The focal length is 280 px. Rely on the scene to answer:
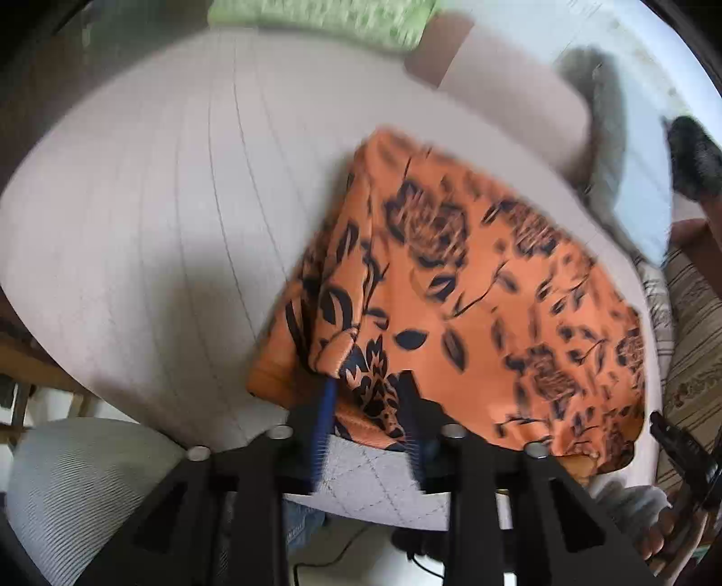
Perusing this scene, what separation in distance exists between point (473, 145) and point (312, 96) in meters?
0.241

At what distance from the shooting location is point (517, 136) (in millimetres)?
447

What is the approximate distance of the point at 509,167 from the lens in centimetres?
36.6

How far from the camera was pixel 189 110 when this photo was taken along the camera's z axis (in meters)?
0.213

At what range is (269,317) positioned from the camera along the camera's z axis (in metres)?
0.182

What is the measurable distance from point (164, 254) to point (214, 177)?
0.267ft

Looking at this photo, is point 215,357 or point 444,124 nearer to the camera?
point 215,357

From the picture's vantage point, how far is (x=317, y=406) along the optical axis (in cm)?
9.0

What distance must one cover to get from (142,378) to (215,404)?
0.189ft

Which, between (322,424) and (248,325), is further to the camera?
(248,325)

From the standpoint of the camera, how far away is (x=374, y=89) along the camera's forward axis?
1.061 ft

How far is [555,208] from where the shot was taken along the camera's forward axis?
38.1cm

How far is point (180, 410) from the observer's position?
144mm

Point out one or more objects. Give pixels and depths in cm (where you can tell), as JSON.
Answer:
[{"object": "pale quilted cushion", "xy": [158, 216], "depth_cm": 17.4}, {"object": "grey chair seat", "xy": [81, 486]}]

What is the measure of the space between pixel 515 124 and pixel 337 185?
0.464 m

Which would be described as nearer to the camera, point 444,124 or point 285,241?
point 285,241

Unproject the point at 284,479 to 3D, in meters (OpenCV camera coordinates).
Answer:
(-0.021, 0.047, 0.062)

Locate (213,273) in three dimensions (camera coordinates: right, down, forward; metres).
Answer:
(-0.106, -0.022, 0.178)
